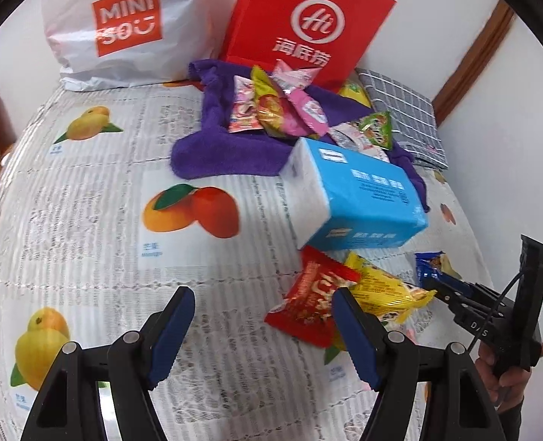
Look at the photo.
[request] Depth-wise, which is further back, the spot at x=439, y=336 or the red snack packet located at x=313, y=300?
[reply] spot at x=439, y=336
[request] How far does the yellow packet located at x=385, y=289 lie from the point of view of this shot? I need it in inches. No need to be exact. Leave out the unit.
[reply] 7
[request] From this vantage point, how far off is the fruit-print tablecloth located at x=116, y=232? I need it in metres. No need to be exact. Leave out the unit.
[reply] 0.15
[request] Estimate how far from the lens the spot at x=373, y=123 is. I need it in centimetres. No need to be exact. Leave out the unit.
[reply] 34
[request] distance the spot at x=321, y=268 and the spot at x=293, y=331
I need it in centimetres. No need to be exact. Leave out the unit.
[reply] 5
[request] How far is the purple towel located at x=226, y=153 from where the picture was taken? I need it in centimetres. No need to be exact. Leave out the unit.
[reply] 20
